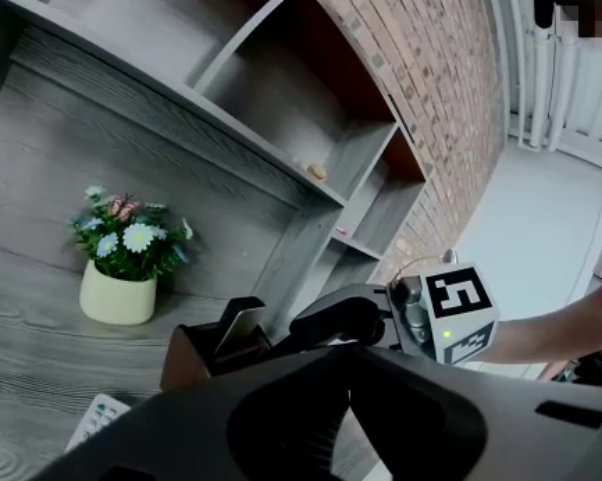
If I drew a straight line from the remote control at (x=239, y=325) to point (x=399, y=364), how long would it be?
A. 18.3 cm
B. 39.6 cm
A
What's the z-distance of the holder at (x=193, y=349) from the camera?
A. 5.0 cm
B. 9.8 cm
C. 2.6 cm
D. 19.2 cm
D
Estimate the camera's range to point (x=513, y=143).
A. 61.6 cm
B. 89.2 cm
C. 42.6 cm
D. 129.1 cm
D
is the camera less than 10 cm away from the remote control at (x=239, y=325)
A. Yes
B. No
B
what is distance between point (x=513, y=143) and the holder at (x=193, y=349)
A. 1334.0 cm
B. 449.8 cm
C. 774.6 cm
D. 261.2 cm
D
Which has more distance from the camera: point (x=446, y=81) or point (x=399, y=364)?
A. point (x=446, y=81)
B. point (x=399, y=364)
A
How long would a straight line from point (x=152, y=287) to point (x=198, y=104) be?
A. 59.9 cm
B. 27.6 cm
B
